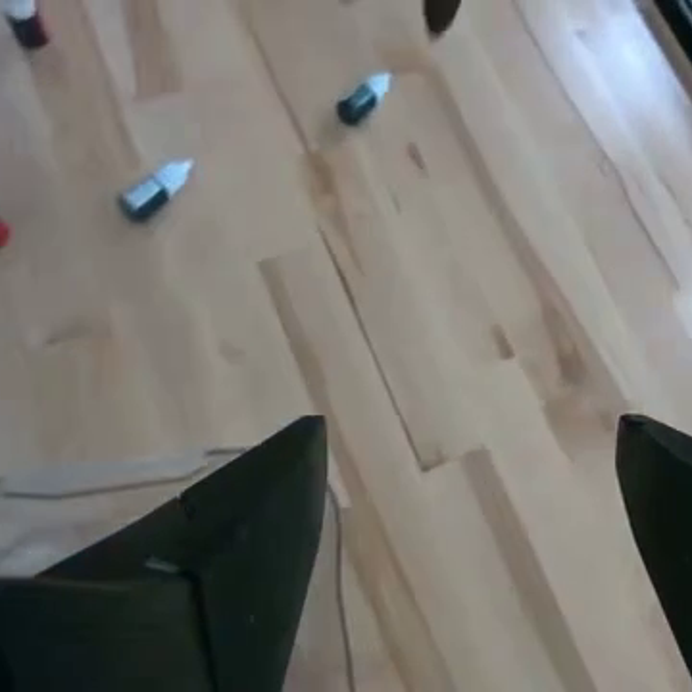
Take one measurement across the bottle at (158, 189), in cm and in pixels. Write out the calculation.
Actual size ≈ 5.1 cm
Endpoints: (125, 213), (192, 166)
Size in the image = √((192 − 125)² + (213 − 166)²) = 82 px
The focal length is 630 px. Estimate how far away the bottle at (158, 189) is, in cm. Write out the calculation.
Depth = focal length × actual size ÷ size in the image = 630 × 5.1 ÷ 82 = 39.2 cm
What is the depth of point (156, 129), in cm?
39.2
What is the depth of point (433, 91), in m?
0.46
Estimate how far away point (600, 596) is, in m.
0.37
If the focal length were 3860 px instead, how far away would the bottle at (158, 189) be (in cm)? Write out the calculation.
Depth = focal length × actual size ÷ size in the image = 3860 × 5.1 ÷ 82 = 240.1 cm
